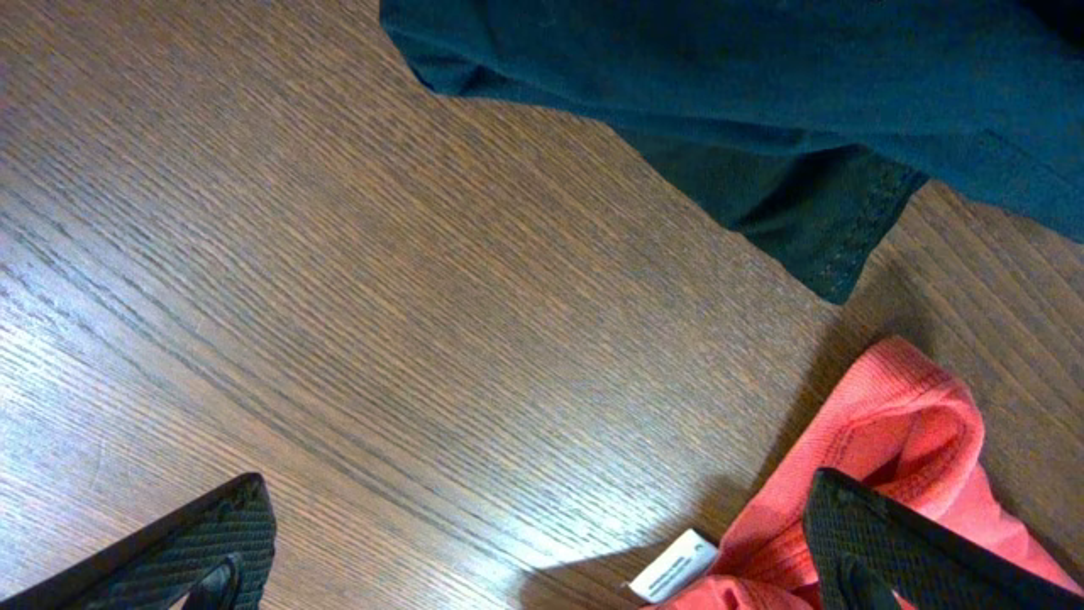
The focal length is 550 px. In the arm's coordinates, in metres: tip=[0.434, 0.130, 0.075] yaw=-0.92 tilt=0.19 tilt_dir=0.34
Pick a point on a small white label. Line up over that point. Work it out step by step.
Small white label: at (686, 558)
Spot straight below the gripper: (525, 340)
Offset right in the picture ≈ 0.061 m
Offset up in the picture ≈ -0.088 m
Picture right, in the arm's axes = (cos(yaw), sin(yaw)) = (cos(-0.92), sin(-0.92)) = (0.606, -0.796)
Picture up, in the arm's axes = (-sin(yaw), cos(yaw)) = (0.796, 0.606)
Move = offset right × picture right + offset up × picture up = 0.061 × (0.606, -0.796) + (-0.088) × (0.796, 0.606) = (-0.033, -0.102) m
New position = tip + move = (0.434, 0.130) + (-0.033, -0.102) = (0.401, 0.028) m
Distance to move = √((-0.033)² + (-0.102)²) = 0.107 m
Lined up to begin with (within 0.02 m)? 0.107 ≥ 0.02, so no
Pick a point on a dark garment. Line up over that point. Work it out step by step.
Dark garment: at (796, 104)
Spot straight below the gripper: (525, 340)
Offset right in the picture ≈ 0.049 m
Offset up in the picture ≈ 0.068 m
Picture right, in the arm's axes = (cos(yaw), sin(yaw)) = (cos(-0.92), sin(-0.92)) = (0.606, -0.796)
Picture up, in the arm's axes = (-sin(yaw), cos(yaw)) = (0.796, 0.606)
Move = offset right × picture right + offset up × picture up = 0.049 × (0.606, -0.796) + 0.068 × (0.796, 0.606) = (0.084, 0.002) m
New position = tip + move = (0.434, 0.130) + (0.084, 0.002) = (0.518, 0.132) m
Distance to move = √(0.084² + 0.002²) = 0.084 m
Lined up to begin with (within 0.02 m)? 0.084 ≥ 0.02, so no
